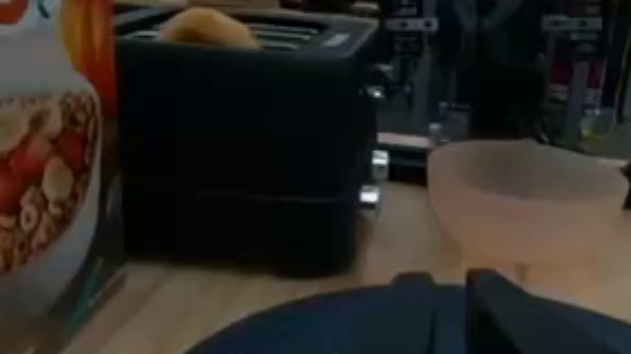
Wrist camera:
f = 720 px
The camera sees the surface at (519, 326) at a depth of 8.2 cm.
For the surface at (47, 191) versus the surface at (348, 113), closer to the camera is the surface at (47, 191).
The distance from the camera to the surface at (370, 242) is 61.7 cm.
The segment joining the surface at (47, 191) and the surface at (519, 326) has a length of 37.7 cm.
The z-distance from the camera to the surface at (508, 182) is 64.3 cm.
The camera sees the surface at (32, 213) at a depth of 40.6 cm.
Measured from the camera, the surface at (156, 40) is 52.0 cm away.
